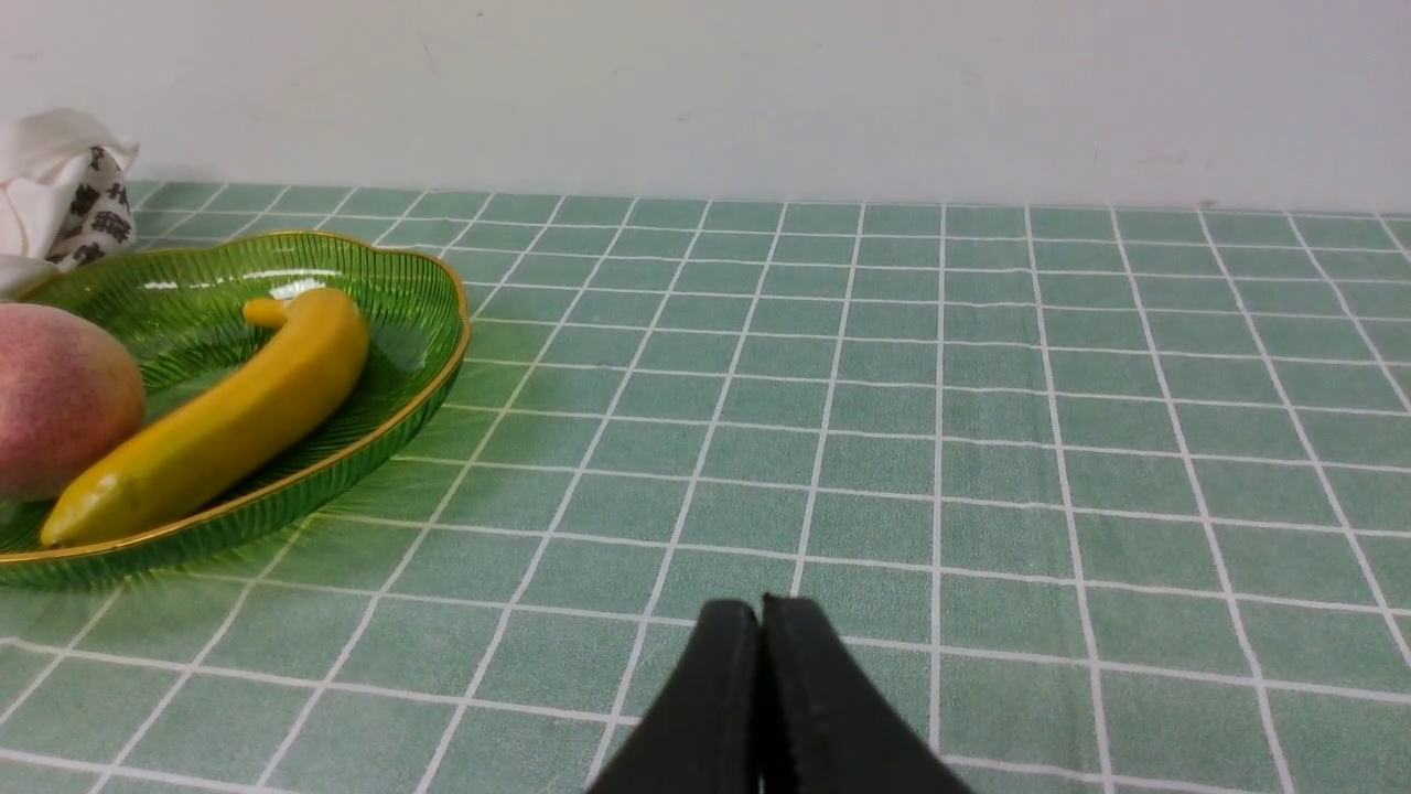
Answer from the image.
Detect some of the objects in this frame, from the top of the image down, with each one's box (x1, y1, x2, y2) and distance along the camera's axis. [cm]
white patterned cloth: [0, 108, 138, 300]; 51.5 cm
green plate: [0, 232, 471, 584]; 49.4 cm
yellow banana: [40, 288, 369, 548]; 42.2 cm

